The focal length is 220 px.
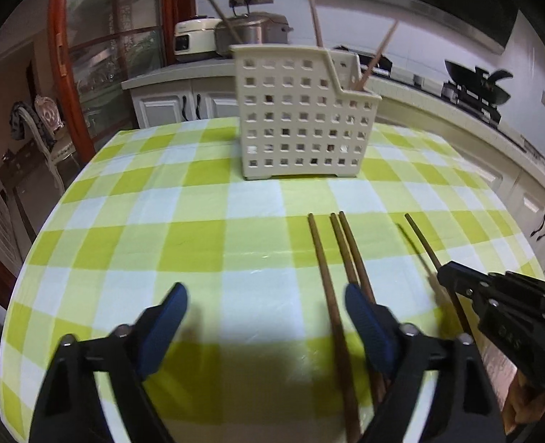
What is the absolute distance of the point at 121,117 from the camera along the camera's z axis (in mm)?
879

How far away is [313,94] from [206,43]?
36.41 inches

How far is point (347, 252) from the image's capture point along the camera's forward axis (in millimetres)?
179

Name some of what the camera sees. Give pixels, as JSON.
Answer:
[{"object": "chair", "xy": [40, 134]}]

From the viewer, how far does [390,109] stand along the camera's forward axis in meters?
0.453

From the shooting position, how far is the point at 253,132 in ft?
0.683

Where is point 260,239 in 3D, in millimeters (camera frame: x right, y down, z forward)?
(-11, 15, 191)

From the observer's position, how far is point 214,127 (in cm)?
36.4

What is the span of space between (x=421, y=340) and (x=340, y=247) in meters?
0.124

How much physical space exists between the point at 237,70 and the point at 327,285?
7.53 inches

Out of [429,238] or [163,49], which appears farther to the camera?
[163,49]

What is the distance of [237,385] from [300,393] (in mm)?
39

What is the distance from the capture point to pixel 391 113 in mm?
460

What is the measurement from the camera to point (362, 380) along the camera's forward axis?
0.109 m

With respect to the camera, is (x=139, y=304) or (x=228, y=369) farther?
(x=139, y=304)

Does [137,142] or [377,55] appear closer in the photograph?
[377,55]

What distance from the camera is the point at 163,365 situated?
113 millimetres

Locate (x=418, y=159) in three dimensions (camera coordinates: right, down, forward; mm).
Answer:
(254, -109, 316)
